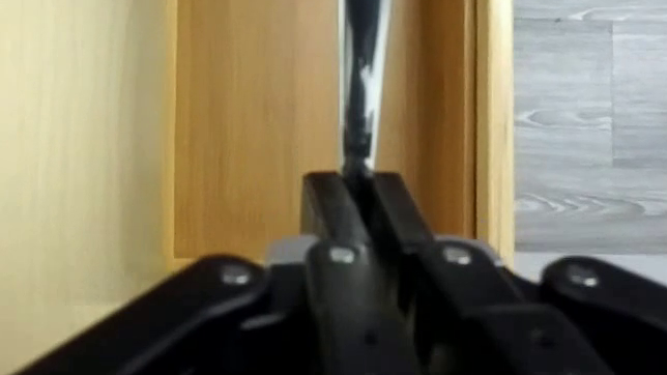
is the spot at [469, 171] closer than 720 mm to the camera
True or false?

True

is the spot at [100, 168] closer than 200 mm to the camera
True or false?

False

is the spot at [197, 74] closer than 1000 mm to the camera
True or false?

True

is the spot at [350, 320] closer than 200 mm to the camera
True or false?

True

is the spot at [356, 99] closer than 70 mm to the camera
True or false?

False

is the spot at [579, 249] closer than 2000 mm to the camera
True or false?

True

